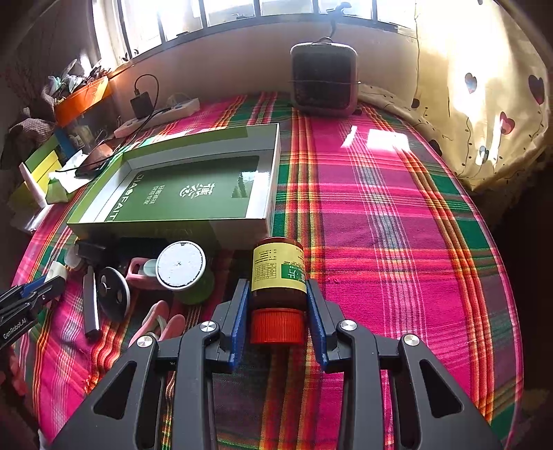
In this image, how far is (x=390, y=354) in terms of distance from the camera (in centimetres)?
6.1

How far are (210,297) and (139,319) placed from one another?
0.209 feet

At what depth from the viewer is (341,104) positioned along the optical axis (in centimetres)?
29.4

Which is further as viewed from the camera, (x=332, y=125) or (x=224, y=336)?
(x=332, y=125)

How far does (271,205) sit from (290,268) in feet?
0.212

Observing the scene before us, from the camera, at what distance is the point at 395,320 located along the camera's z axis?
0.114m

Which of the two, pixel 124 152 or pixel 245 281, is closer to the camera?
pixel 245 281

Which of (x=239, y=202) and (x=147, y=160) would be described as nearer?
(x=239, y=202)

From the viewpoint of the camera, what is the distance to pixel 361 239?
0.156 metres

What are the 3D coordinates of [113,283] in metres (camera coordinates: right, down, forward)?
(-0.125, 0.040, 0.126)

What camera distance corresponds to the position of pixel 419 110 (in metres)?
0.369

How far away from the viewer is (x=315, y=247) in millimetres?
156

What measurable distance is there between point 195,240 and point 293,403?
5.13 inches

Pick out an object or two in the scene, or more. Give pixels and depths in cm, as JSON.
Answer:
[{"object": "brown bottle", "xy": [278, 273], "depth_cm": 10.3}, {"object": "green box", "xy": [193, 194], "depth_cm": 21.0}]

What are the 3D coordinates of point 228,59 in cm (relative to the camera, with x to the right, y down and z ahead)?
(-11.9, -44.0, 40.0)

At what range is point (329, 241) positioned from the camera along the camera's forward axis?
0.158 metres

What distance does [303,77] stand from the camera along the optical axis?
27.9 cm

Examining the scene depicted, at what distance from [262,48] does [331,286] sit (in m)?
0.542
